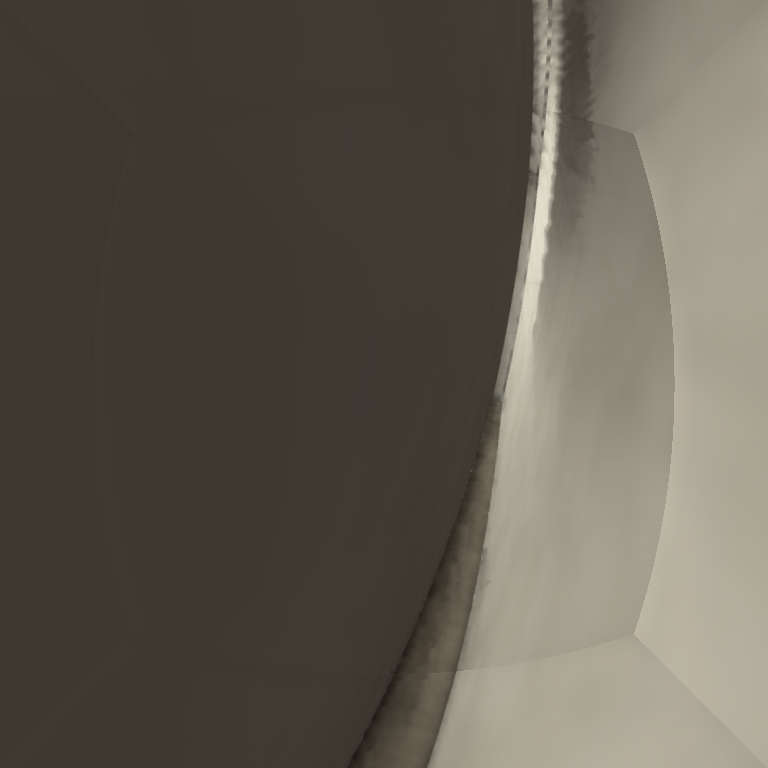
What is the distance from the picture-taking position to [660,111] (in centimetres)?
25.4

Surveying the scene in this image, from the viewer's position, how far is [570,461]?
546 millimetres

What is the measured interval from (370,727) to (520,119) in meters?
1.90

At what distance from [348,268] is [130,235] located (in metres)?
0.07

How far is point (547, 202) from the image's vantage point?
8.010 ft

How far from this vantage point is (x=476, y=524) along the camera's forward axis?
2055 millimetres

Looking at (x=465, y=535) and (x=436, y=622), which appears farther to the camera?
(x=465, y=535)

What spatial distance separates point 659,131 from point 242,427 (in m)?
0.49

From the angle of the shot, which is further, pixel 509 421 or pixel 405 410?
pixel 509 421

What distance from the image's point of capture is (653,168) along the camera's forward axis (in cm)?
30.0

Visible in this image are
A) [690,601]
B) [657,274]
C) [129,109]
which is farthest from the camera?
[657,274]

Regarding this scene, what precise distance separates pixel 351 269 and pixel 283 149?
0.160ft

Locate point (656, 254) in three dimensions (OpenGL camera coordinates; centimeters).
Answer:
(29.0, 13.8, -30.2)

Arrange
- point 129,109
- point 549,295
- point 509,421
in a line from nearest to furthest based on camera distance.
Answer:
point 129,109 → point 549,295 → point 509,421

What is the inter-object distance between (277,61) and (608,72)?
84.3cm

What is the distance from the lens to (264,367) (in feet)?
0.26

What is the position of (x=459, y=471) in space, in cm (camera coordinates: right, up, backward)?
(21.8, -25.3, -103.3)

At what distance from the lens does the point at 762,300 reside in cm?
12.5

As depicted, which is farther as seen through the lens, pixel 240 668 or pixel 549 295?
pixel 549 295

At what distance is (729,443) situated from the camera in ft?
0.48

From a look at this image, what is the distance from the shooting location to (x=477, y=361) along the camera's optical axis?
0.71 m

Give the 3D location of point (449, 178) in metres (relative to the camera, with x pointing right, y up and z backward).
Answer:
(0.040, 0.127, -0.202)
